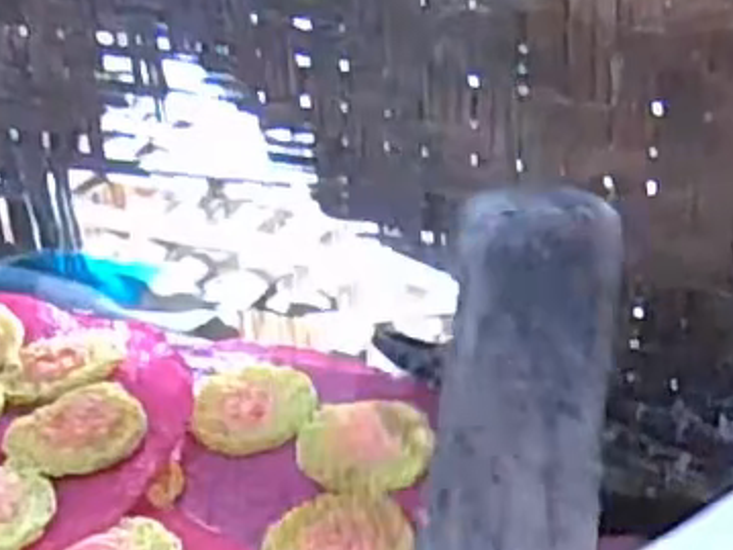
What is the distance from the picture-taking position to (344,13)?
33.93 inches

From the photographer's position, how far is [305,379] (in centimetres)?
73.4

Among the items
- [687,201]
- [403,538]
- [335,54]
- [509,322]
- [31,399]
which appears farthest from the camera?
[335,54]

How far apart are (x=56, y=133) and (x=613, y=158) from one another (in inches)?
20.57

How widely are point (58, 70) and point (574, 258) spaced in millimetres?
933

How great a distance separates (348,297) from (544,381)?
0.94 metres

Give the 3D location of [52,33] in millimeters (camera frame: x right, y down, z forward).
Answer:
(-272, -209, 997)

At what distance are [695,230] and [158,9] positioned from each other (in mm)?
468

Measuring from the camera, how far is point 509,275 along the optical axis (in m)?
0.15

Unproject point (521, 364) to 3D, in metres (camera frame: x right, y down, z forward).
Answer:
(0.020, 0.012, 0.149)

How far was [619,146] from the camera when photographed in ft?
2.63

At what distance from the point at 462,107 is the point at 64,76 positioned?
14.87 inches

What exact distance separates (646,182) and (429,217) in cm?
18.7

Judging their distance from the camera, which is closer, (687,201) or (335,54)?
(687,201)

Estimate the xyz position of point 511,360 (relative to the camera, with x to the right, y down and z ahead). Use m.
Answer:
(0.019, 0.011, 0.149)

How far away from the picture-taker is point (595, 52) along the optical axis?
0.78 metres

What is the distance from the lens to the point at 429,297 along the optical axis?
1091mm

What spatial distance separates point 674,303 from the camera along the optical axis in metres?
0.84

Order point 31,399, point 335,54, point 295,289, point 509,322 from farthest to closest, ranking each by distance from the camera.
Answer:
point 295,289
point 335,54
point 31,399
point 509,322

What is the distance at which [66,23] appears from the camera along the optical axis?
3.233 feet

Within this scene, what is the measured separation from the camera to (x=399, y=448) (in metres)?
0.66

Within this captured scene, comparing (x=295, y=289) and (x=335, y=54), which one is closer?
(x=335, y=54)

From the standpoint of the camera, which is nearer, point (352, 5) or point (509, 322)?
point (509, 322)
